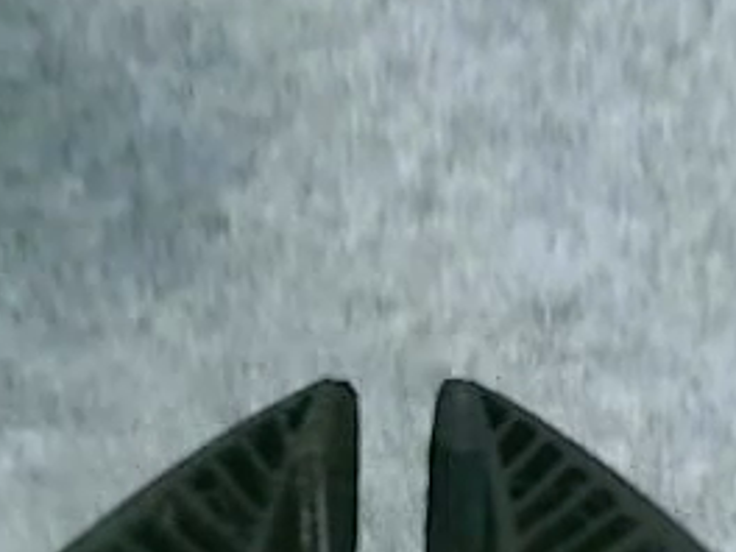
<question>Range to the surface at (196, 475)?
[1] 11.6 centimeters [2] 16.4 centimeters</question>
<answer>1</answer>
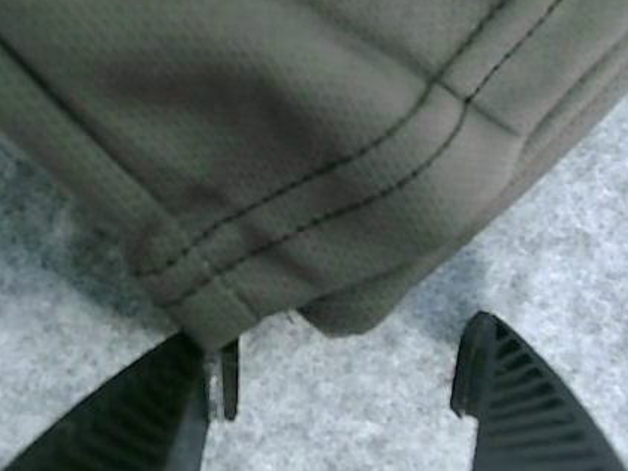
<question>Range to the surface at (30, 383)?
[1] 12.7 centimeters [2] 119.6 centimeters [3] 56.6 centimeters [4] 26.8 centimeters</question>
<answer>1</answer>
